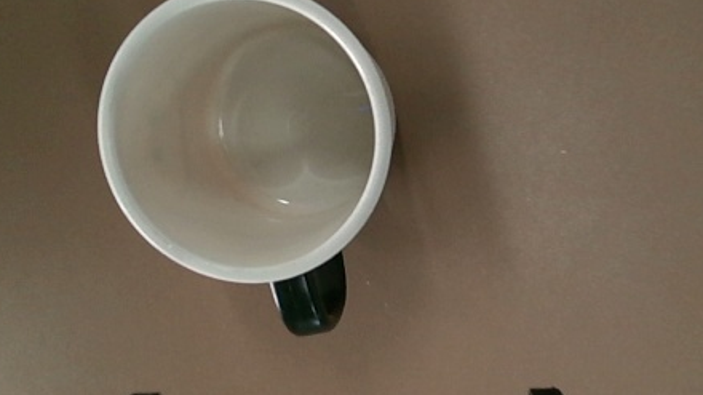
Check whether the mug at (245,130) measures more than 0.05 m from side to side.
Yep.
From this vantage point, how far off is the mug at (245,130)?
28.4 cm.
